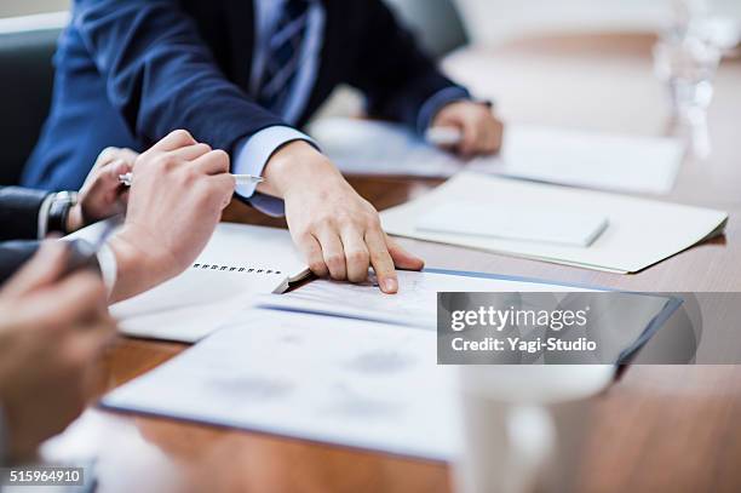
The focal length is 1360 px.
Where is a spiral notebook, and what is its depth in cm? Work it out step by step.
Pixel: (213, 284)
Edges: (119, 327), (293, 247)
Size in pixels = sqrt((293 - 119)^2 + (327 - 247)^2) = 192 px
Physical size ≈ 13.8 cm
Distance = focal length * physical size / size in pixels = 1360 * 13.8 / 192 = 97.8 cm
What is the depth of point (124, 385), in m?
0.84
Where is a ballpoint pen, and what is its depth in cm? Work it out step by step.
Pixel: (236, 177)
Edges: (119, 179), (264, 179)
Size in pixels = 264 - 119 = 145 px
Physical size ≈ 11.5 cm
Distance = focal length * physical size / size in pixels = 1360 * 11.5 / 145 = 107.9 cm
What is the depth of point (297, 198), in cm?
106.7
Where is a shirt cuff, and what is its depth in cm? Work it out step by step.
Pixel: (258, 160)
Edges: (252, 205), (274, 126)
Size in pixels = sqrt((274 - 252)^2 + (205 - 126)^2) = 82 px
Physical size ≈ 6.7 cm
Distance = focal length * physical size / size in pixels = 1360 * 6.7 / 82 = 111.1 cm
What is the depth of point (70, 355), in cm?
74.1
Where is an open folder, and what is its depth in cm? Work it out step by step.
Pixel: (607, 252)
Edges: (384, 211), (718, 233)
Size in pixels = sqrt((718 - 384)^2 + (233 - 211)^2) = 335 px
Physical size ≈ 28.6 cm
Distance = focal length * physical size / size in pixels = 1360 * 28.6 / 335 = 116.1 cm
